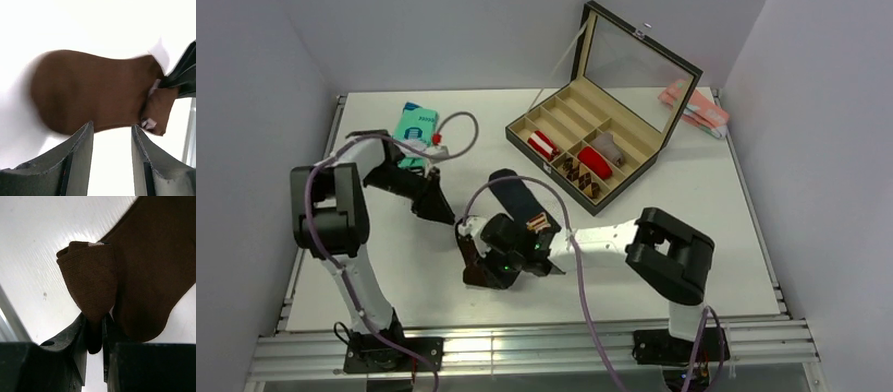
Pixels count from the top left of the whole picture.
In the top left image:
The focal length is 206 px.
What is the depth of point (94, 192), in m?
0.226
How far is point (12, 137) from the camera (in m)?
0.174
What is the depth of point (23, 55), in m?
0.181
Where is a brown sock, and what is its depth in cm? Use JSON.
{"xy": [90, 97], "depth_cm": 22.1}
